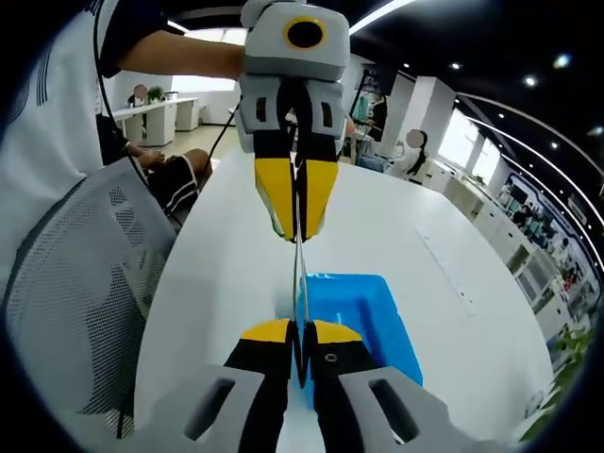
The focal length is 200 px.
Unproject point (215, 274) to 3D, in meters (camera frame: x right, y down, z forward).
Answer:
(-0.125, 0.061, 0.260)

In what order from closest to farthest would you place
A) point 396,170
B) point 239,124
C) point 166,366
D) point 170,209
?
point 239,124 < point 166,366 < point 170,209 < point 396,170

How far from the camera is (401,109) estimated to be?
3544 mm

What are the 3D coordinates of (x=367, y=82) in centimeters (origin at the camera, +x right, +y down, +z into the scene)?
(63.3, -147.2, 149.6)

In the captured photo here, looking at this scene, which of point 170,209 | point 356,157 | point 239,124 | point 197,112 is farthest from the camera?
point 197,112

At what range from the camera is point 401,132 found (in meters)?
3.712

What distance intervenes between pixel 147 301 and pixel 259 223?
0.807 ft

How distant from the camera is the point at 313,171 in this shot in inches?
4.47

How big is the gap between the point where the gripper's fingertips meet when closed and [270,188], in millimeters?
90

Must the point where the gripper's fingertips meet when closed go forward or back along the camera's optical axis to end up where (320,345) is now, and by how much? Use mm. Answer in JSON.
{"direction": "back", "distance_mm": 46}

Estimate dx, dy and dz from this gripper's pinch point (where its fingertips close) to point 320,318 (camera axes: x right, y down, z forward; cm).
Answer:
(1.8, 5.4, 12.0)

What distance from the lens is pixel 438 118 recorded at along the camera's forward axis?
2987 millimetres

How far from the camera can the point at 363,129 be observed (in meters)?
2.157

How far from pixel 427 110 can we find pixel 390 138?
1.192 meters

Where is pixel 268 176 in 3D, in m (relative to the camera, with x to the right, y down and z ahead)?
(-0.019, -0.031, 0.107)

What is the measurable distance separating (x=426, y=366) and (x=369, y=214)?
39.4cm

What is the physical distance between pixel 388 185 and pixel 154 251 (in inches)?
31.98

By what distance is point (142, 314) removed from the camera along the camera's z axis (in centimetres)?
19.7

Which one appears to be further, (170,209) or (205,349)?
(170,209)

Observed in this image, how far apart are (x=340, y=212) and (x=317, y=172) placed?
0.374 m

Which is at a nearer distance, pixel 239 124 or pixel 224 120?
pixel 239 124

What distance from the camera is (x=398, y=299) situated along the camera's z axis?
30.3 centimetres

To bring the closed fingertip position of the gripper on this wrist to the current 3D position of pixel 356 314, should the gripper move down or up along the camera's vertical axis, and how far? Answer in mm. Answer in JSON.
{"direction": "down", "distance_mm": 58}

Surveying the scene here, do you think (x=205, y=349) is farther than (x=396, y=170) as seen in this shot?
No

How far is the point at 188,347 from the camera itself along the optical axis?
0.169m

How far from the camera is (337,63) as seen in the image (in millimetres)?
107

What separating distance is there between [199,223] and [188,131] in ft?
13.260
